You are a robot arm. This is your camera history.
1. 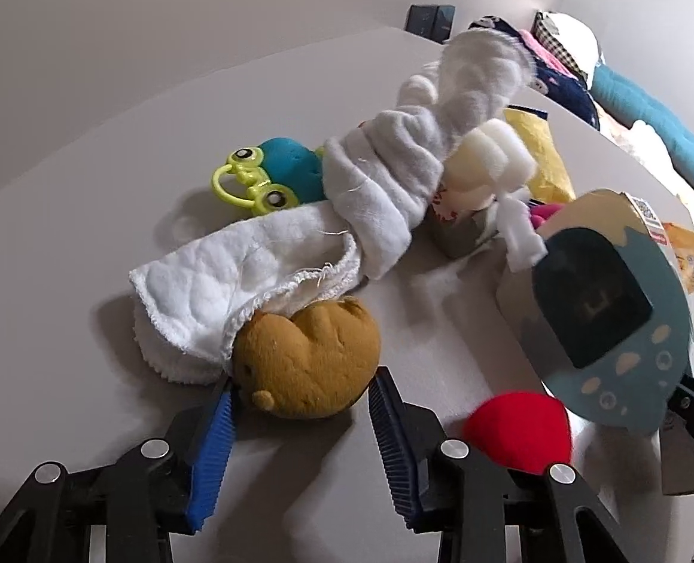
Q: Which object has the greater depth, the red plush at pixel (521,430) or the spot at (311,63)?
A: spot at (311,63)
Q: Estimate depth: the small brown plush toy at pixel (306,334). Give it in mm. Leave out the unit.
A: 113
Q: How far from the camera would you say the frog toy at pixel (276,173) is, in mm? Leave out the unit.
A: 160
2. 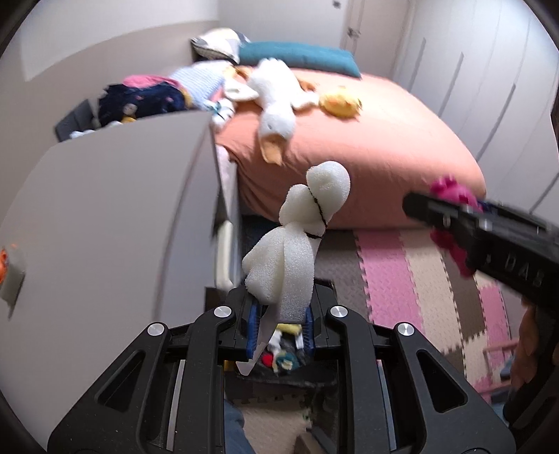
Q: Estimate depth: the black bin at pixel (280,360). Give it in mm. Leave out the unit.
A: 689
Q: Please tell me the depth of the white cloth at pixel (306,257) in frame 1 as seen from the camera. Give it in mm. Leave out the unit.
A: 136
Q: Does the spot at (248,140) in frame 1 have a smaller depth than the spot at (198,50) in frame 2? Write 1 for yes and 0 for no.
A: 1
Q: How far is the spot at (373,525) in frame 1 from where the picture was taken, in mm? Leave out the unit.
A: 108
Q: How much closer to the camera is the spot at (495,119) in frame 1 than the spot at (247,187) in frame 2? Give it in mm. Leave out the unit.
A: 664
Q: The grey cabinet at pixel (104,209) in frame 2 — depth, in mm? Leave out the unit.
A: 192
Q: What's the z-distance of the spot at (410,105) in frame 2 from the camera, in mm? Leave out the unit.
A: 1248
